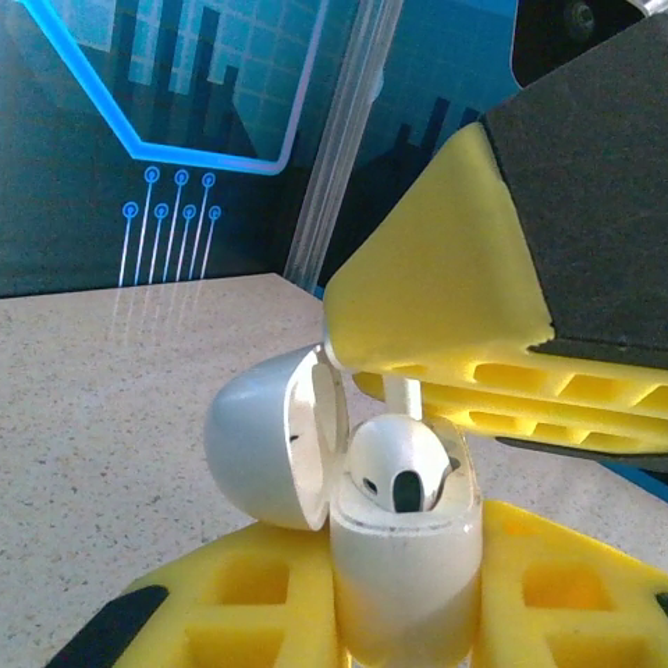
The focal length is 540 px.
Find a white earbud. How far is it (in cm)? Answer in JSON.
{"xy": [397, 459], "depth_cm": 6.8}
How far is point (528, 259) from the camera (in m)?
0.067
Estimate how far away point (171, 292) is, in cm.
61.7
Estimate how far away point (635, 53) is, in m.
0.075
